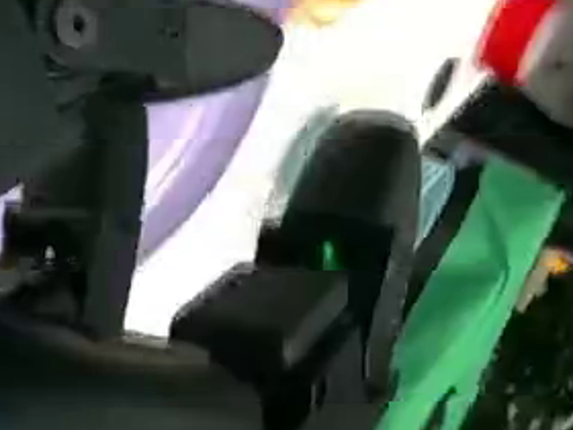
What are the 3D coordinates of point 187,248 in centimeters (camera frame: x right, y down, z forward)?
(-6.1, 2.1, 49.4)

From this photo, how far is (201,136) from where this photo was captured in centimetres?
40.5

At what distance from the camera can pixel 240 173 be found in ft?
1.640

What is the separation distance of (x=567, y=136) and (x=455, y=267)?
1.862 ft

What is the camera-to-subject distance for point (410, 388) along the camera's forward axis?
3.384 ft

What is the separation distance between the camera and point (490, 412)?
4.543 metres

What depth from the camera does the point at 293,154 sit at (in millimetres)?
554

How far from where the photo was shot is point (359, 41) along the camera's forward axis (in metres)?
0.548

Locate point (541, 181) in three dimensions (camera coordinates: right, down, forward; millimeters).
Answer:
(403, -54, 1277)

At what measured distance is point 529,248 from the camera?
1242 millimetres

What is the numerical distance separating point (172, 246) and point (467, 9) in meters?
0.383

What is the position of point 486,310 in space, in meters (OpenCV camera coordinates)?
(0.287, 0.137, 1.159)

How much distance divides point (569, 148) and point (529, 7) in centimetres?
83.0

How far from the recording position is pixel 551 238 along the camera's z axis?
1569 mm

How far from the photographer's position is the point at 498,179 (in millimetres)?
1240
